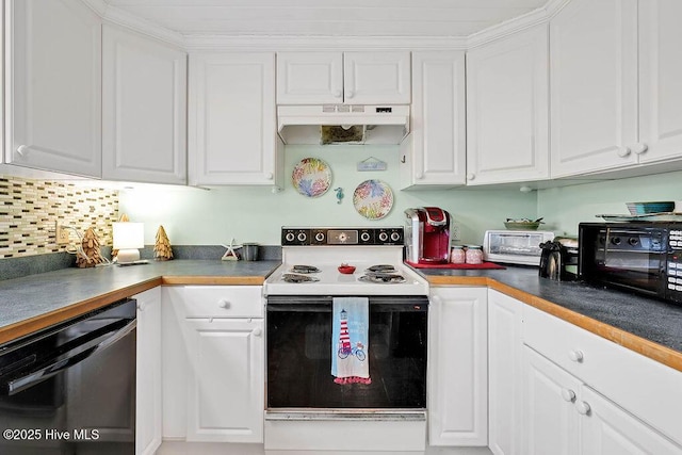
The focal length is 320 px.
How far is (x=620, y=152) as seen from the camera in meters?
1.17

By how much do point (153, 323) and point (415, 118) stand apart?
5.59 ft

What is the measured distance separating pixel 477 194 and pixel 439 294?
3.21 feet

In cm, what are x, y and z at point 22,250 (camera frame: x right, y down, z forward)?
(-153, 11, 154)

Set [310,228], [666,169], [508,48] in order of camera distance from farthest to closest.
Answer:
[310,228] → [508,48] → [666,169]

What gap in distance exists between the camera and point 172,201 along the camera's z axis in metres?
2.17

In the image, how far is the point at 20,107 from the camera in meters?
1.13

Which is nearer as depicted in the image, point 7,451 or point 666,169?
point 7,451

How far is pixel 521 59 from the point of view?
1640 mm

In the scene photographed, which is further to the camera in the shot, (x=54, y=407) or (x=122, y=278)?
(x=122, y=278)

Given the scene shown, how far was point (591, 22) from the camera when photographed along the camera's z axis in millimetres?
1305

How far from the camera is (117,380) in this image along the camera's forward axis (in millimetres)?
1227

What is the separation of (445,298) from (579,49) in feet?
4.03

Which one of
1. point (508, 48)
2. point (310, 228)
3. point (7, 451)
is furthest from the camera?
point (310, 228)

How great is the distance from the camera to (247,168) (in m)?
1.83

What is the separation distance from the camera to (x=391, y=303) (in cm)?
151

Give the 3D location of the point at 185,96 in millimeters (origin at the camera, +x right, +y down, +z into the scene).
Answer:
(-880, -744, 1818)

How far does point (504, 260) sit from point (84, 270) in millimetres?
2350

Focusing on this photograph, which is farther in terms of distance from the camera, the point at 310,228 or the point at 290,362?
the point at 310,228

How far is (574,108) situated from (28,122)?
7.12 ft

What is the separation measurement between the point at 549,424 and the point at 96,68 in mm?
2366

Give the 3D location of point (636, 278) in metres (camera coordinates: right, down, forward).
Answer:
(1.03, 0.18, 1.12)

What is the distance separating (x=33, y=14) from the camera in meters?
1.17
